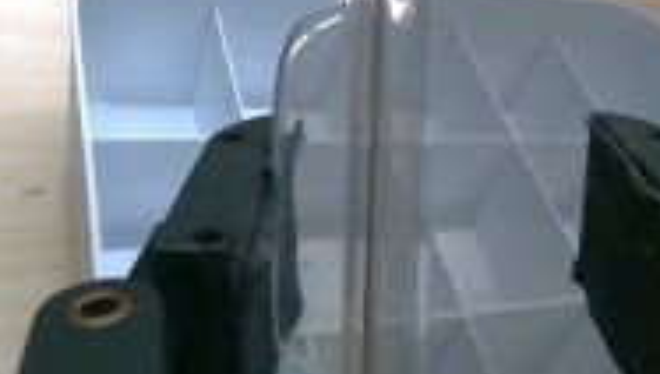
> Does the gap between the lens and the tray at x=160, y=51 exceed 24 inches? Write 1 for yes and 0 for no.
0
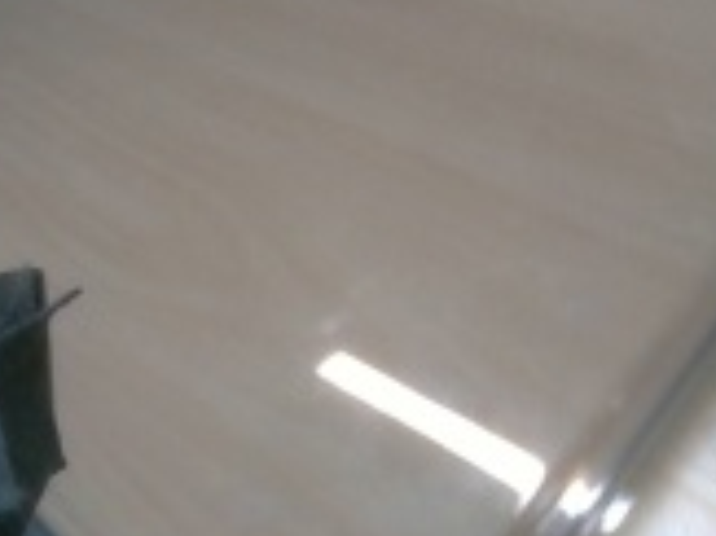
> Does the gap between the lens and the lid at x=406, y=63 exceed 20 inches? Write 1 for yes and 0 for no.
0
